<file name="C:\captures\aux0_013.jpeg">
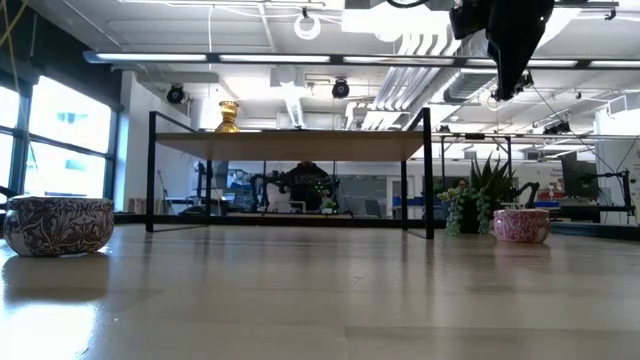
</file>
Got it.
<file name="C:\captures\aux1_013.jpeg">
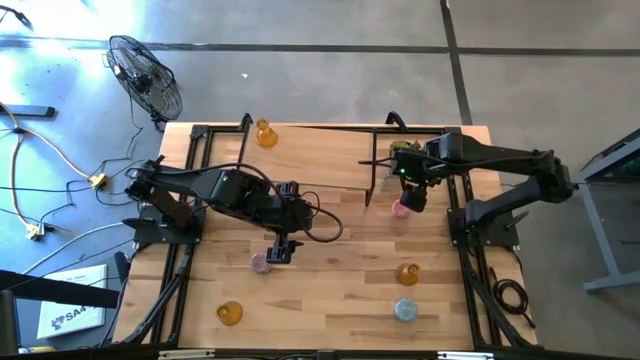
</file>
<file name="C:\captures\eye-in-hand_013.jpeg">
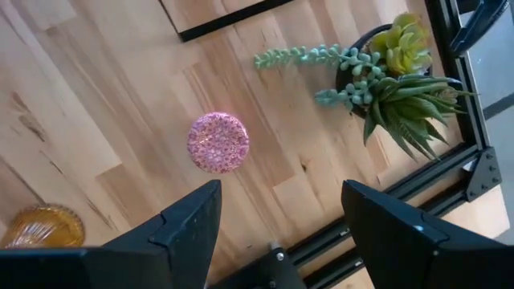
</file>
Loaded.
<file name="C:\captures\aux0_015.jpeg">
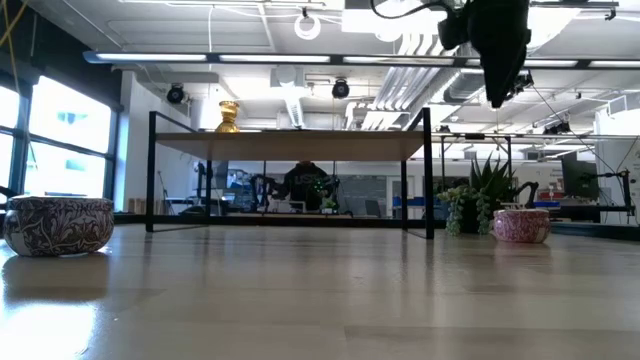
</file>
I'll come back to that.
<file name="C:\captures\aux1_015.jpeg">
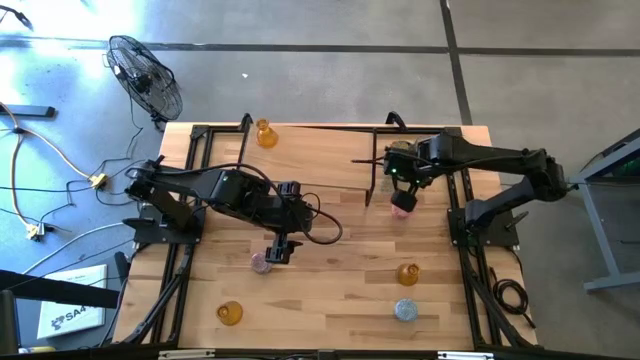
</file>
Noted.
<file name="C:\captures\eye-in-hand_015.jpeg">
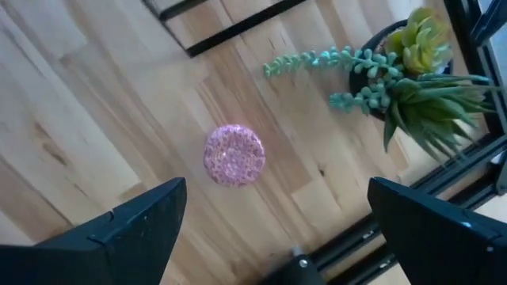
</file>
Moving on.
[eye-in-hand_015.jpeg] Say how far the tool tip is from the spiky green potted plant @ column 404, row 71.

19.2 cm

